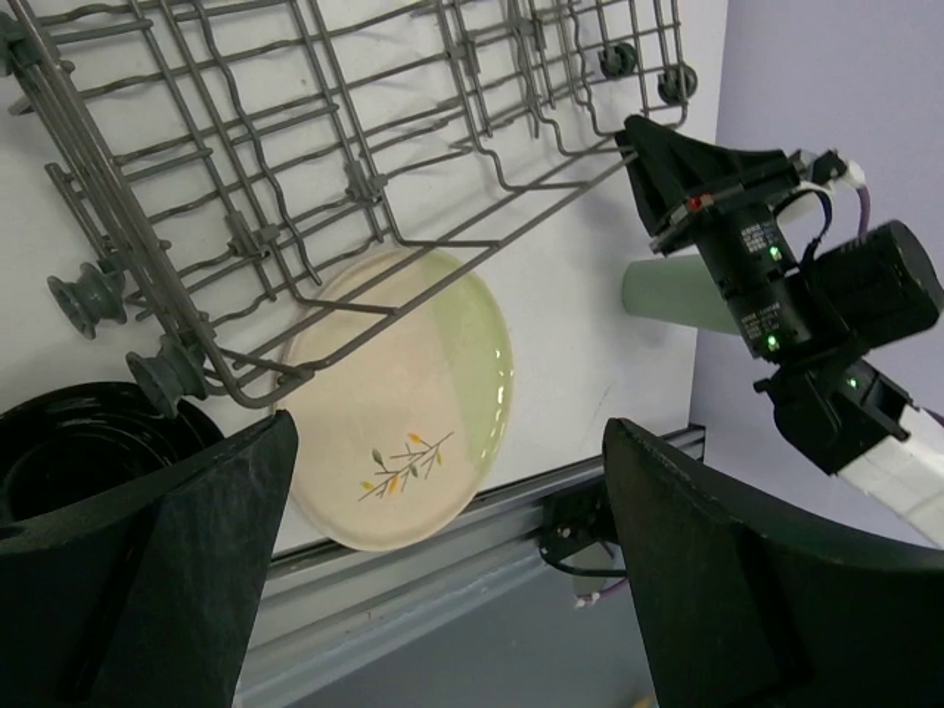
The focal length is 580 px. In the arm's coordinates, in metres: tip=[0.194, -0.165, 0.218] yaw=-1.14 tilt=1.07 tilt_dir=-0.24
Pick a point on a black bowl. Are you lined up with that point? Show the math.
Black bowl: at (80, 441)
Going straight down, the gripper lands at: (201, 367)
Offset right in the image ≈ -0.040 m
Offset up in the image ≈ -0.031 m
Image right, in the arm's axes = (cos(yaw), sin(yaw)) = (cos(-1.14), sin(-1.14)) = (0.418, -0.909)
Image up, in the arm's axes = (-sin(yaw), cos(yaw)) = (0.909, 0.418)
Move = offset right · image right + offset up · image up = -0.040 · (0.418, -0.909) + (-0.031) · (0.909, 0.418) = (-0.045, 0.023) m
Goal = tip + move = (0.194, -0.165) + (-0.045, 0.023) = (0.149, -0.142) m
Length of the move = √((-0.045)² + 0.023²) = 0.051 m
Lined up (within 0.02 m)? 0.051 ≥ 0.02, so no
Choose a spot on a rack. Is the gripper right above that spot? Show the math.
Rack: at (292, 136)
Going straight down, the gripper lands at: (201, 367)
Offset right in the image ≈ 0.081 m
Offset up in the image ≈ 0.120 m
Image right, in the arm's axes = (cos(yaw), sin(yaw)) = (cos(-1.14), sin(-1.14)) = (0.418, -0.909)
Image up, in the arm's axes = (-sin(yaw), cos(yaw)) = (0.909, 0.418)
Move = offset right · image right + offset up · image up = 0.081 · (0.418, -0.909) + 0.120 · (0.909, 0.418) = (0.143, -0.023) m
Goal = tip + move = (0.194, -0.165) + (0.143, -0.023) = (0.337, -0.188) m
Length of the move = √(0.143² + (-0.023)²) = 0.145 m
Lined up (within 0.02 m)? 0.145 ≥ 0.02, so no
